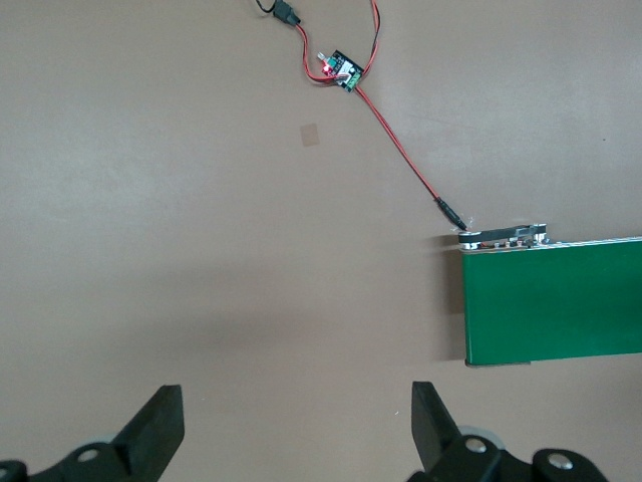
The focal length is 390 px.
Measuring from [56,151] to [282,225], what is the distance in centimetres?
35.0

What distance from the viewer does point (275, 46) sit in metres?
0.532

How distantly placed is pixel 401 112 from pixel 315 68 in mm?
133

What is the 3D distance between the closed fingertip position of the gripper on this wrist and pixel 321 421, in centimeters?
48.9

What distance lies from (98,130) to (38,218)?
0.541ft

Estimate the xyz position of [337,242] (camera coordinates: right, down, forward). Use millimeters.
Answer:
(19, -4, 566)

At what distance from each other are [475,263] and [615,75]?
0.319 m

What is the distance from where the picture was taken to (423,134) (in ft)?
1.767

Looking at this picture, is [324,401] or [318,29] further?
[324,401]

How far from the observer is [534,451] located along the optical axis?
59.4cm

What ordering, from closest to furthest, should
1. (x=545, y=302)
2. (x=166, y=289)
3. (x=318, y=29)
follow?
(x=545, y=302)
(x=318, y=29)
(x=166, y=289)

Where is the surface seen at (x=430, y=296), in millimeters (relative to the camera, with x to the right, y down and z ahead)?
(157, 75, 570)

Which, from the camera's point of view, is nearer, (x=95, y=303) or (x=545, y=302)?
(x=545, y=302)

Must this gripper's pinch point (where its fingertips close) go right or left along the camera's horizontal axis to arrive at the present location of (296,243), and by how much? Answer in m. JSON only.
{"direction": "left", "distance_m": 0.030}

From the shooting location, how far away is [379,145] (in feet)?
1.786

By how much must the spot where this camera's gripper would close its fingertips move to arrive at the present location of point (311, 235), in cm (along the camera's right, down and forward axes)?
(-0.8, -7.6, 40.2)

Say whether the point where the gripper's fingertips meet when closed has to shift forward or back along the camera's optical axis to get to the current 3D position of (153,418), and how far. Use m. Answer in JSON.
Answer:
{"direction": "back", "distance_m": 0.040}

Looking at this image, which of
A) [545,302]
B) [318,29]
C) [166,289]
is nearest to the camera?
[545,302]

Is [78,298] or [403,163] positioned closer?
[403,163]

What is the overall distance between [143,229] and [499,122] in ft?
1.744

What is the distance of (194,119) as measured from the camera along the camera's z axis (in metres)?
0.552

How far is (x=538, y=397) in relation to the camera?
1.912 feet

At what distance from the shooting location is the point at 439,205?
0.550m

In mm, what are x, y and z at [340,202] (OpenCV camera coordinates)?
(24, -61, 558)

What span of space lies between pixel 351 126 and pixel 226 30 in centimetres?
21.7

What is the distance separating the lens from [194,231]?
0.574 m

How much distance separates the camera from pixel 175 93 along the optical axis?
0.548 meters
